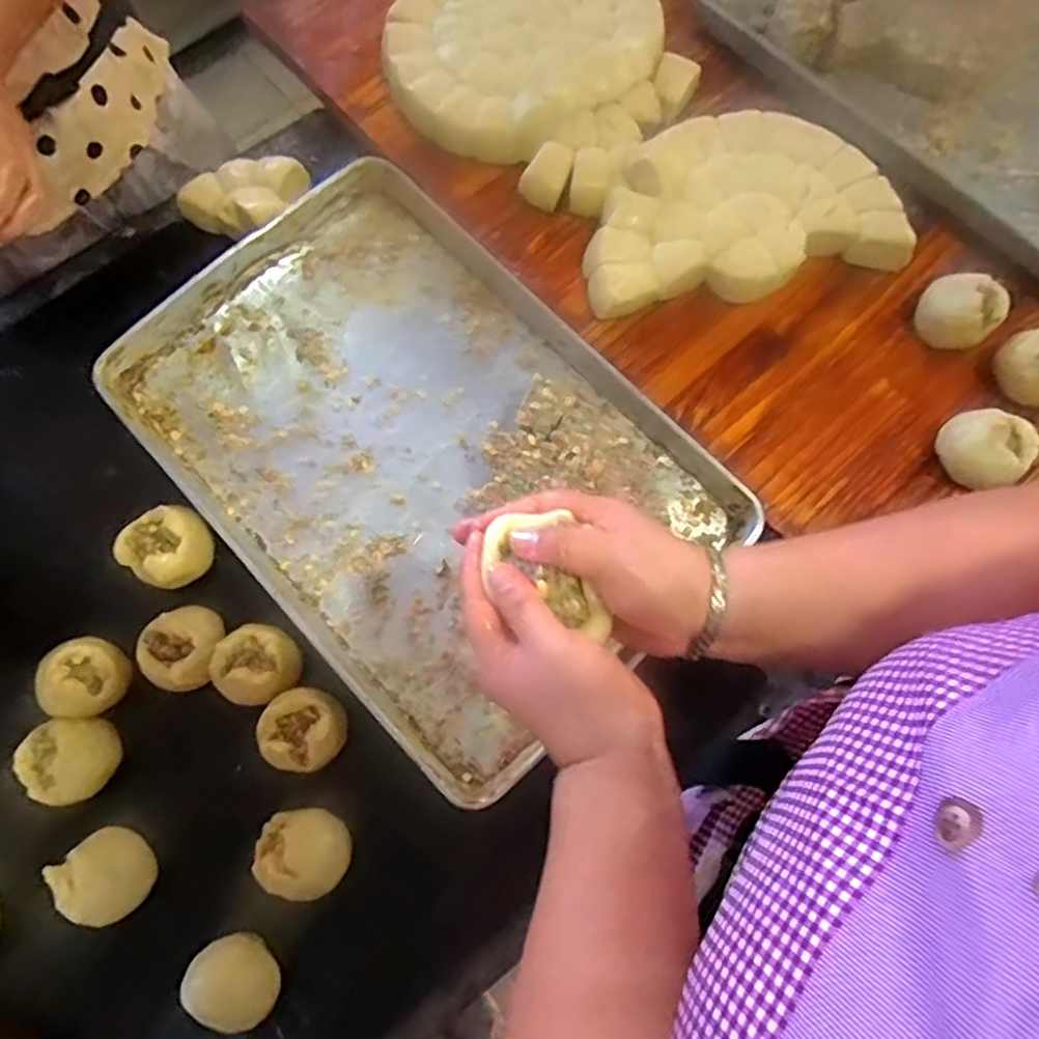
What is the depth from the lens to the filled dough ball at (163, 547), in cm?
67.6
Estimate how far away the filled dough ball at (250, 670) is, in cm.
63.4
